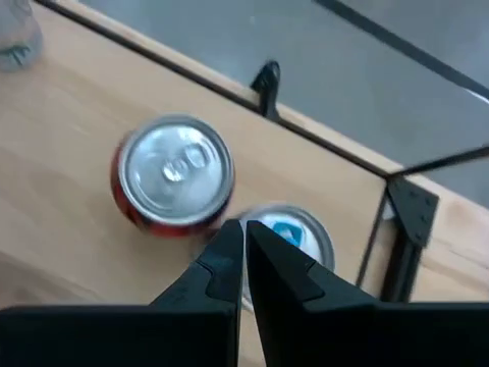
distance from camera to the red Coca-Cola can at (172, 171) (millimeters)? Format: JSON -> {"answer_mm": 157}
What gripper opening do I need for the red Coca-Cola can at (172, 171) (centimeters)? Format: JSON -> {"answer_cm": 5.9}
